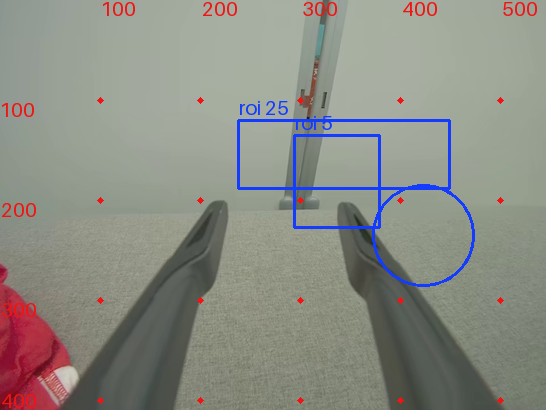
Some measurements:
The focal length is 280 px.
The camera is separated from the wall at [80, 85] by 51.7 cm.
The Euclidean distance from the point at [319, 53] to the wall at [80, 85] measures 48.1 cm.
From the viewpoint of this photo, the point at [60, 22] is 46.3 cm away.
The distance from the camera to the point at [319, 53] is 57.0 cm.
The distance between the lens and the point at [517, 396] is 18.9 cm.
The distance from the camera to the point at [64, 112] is 53.5 cm.
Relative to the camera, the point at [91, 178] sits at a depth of 60.7 cm.
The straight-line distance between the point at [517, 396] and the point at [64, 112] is 75.4 cm.
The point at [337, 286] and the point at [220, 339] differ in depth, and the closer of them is the point at [220, 339].
